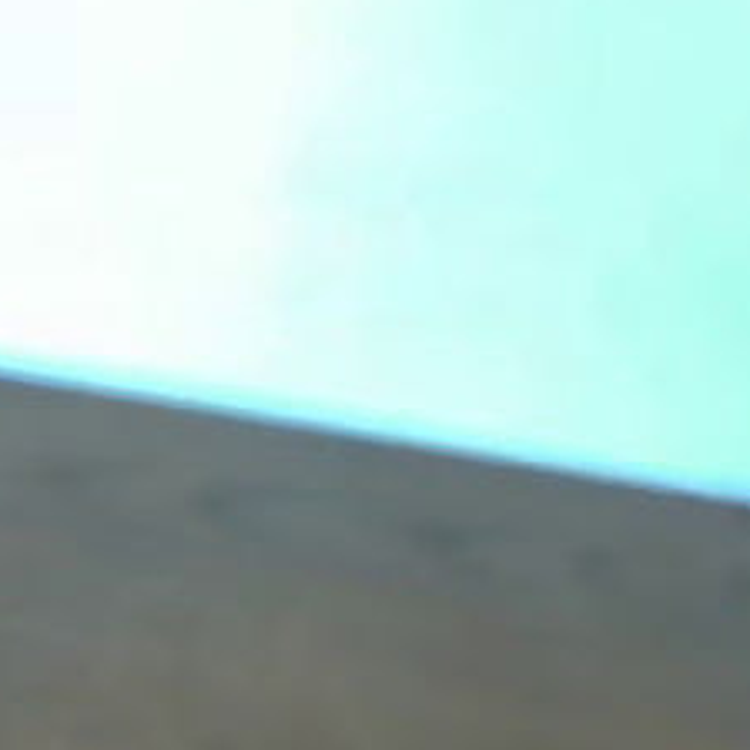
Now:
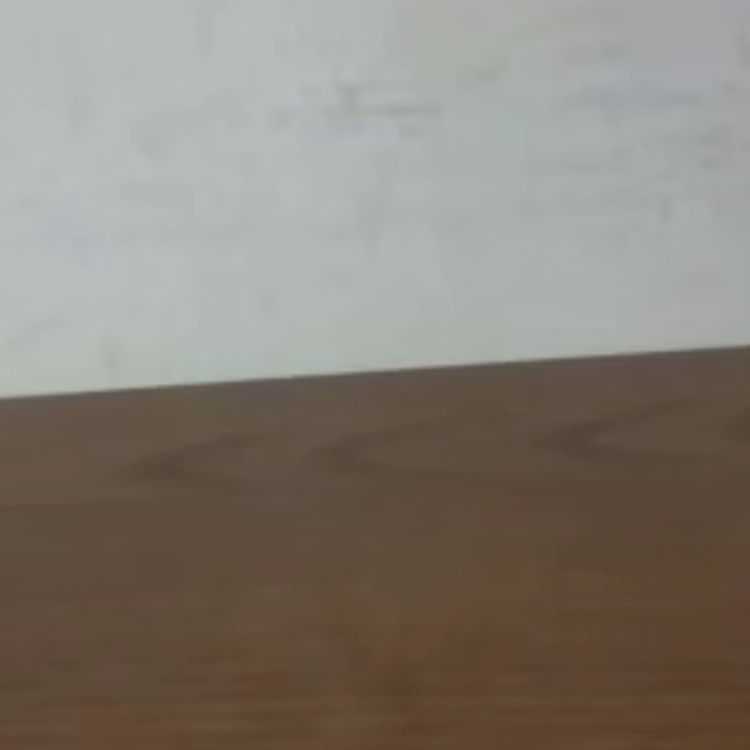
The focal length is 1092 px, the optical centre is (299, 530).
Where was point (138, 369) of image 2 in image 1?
[52, 364]
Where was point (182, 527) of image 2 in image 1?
[63, 544]
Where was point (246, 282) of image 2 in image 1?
[173, 311]
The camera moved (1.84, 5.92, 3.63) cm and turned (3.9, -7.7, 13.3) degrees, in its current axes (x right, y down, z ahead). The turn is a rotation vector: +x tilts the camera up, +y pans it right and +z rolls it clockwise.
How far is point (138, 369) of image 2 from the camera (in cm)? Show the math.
Same point in image 1: (52, 364)
Lens distortion: small
With the camera's turn undone = (52, 364) rotated by (-3.9, 7.7, -13.3) degrees = (180, 484)
Disparity in y = 484 - 369 = 115 px
Pixels from centre = 484 - 530 = -46 px
Depth = (focal length * move down - pixels from centre * move ahead) / disparity = (1092 * 5.92 - (-46) * 3.63) / 115 = (6464.64 - (-166.98)) / 115 = 6631.62 / 115 = 57.7 cm
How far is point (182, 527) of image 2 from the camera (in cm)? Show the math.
Same point in image 1: (63, 544)
Lens distortion: small
With the camera's turn undone = (63, 544) rotated by (-3.9, 7.7, -13.3) degrees = (229, 653)
Disparity in y = 653 - 527 = 126 px
Pixels from centre = 653 - 530 = 123 px
Depth = (focal length * move down - pixels from centre * move ahead) / disparity = (1092 * 5.92 - 123 * 3.63) / 126 = (6464.64 - 446.49) / 126 = 6018.15 / 126 = 47.8 cm
